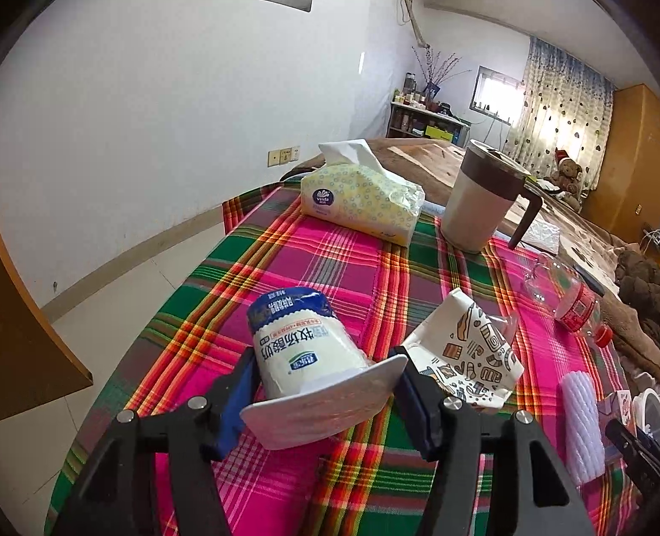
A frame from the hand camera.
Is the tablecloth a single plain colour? No, it's plaid.
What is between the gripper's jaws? A white tub with a blue band
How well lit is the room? Fairly bright, with daylight from a window
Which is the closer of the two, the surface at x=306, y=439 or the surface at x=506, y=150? That's the surface at x=306, y=439.
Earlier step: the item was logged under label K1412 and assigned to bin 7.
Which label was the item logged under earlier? The item was logged under label K1412.
